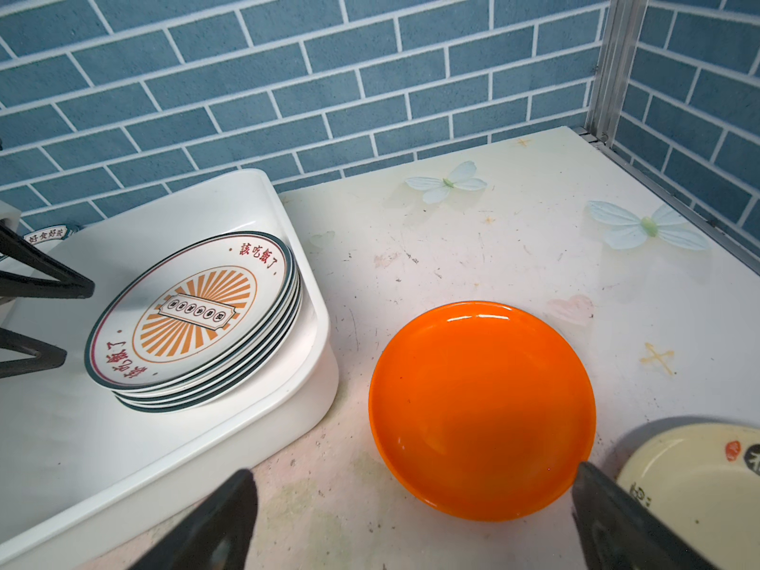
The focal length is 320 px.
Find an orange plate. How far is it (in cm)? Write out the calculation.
Location: (482, 398)
Edges: (426, 502), (537, 318)
Size in the image = sqrt((537 - 426)^2 + (502 - 318)^2) = 215 px
Physical size ≈ 14.8 cm
Distance from the camera = focal length * physical size / size in the image = 320 * 14.8 / 215 = 22.0 cm
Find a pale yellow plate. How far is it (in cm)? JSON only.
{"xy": [757, 497], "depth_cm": 17.4}
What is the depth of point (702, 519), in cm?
17.4
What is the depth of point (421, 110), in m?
0.491
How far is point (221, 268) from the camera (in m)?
0.341
